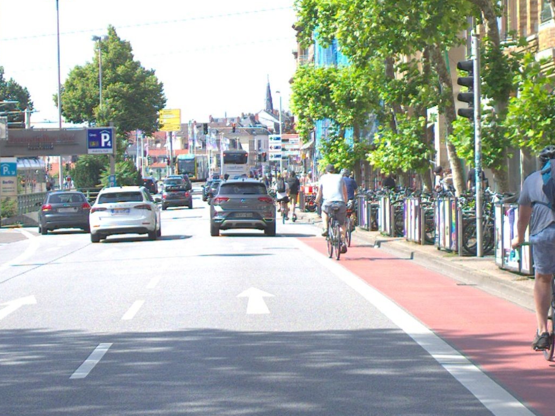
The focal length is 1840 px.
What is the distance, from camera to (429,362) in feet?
47.7

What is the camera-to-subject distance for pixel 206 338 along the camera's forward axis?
16.8 meters

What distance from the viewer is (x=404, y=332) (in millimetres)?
17708

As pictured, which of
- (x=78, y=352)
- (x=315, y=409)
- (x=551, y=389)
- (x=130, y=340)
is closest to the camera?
(x=315, y=409)

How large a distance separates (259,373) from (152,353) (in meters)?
2.14

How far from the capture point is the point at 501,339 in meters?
16.5

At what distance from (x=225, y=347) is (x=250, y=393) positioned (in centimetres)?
321

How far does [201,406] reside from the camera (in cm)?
1193

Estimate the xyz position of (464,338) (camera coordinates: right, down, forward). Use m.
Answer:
(1.68, 1.17, 16.58)

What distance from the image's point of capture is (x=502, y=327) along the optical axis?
17.9 meters

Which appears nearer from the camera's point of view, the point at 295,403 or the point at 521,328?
the point at 295,403

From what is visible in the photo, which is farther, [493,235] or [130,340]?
[493,235]

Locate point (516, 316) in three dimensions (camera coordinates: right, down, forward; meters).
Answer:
(2.52, 1.13, 19.42)

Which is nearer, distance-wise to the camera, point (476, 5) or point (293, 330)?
point (293, 330)

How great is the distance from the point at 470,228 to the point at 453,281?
20.5 feet

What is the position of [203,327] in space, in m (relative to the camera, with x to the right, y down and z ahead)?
(-0.74, 1.18, 18.27)

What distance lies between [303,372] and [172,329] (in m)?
4.39

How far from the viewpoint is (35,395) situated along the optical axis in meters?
12.8

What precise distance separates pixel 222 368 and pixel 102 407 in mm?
2356

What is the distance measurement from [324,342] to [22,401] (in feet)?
14.9

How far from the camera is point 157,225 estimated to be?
48164mm

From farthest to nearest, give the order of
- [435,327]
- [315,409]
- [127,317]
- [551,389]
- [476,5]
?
[476,5], [127,317], [435,327], [551,389], [315,409]

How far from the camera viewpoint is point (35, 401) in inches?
486
